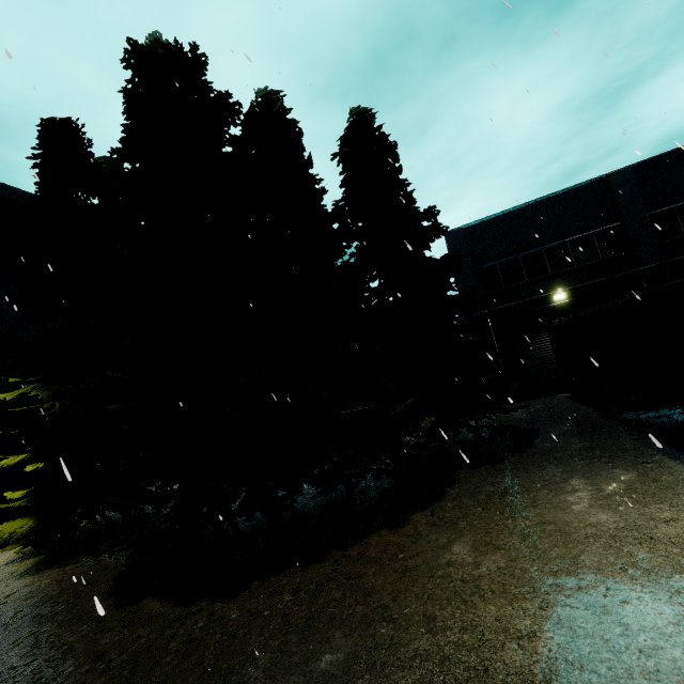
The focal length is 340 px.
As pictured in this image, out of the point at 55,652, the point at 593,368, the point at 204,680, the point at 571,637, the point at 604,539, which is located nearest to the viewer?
the point at 571,637

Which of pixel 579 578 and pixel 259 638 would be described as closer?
pixel 579 578

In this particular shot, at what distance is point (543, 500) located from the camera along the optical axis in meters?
6.74

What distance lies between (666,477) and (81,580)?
42.6ft

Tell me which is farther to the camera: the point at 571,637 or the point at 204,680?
the point at 204,680

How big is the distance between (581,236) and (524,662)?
1961 centimetres

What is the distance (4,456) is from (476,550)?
44.5 feet

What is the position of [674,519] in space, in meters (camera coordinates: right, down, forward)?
(5.03, 2.69, 5.16)

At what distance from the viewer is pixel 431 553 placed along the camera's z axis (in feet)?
19.2

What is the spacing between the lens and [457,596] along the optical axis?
4.63 meters

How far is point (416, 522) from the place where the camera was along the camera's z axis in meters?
7.13

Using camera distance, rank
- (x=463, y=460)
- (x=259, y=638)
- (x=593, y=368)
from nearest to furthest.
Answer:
(x=259, y=638) → (x=463, y=460) → (x=593, y=368)

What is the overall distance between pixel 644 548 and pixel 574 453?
4.54 meters

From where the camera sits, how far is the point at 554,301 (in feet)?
58.6

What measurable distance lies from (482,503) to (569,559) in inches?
95.4

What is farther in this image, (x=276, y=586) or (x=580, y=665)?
(x=276, y=586)

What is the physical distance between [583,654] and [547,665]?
0.38m

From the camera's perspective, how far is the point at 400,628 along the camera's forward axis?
431 centimetres

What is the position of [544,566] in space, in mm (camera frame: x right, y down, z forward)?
(2852, 3168, 4816)

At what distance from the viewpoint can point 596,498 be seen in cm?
634

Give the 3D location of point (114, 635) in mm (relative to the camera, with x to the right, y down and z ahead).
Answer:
(-3756, 4852, 5656)

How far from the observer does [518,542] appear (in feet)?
18.2

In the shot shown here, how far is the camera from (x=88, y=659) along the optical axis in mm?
5180
